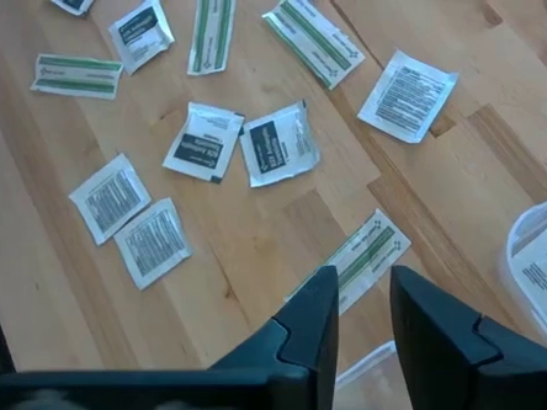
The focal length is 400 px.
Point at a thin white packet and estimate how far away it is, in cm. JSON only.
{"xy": [110, 197], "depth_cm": 31.7}
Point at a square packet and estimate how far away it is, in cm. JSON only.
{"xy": [403, 105], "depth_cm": 27.9}
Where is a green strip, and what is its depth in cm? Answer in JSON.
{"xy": [47, 60], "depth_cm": 35.8}
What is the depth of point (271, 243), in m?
0.284
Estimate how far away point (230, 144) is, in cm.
30.4
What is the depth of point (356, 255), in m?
0.270
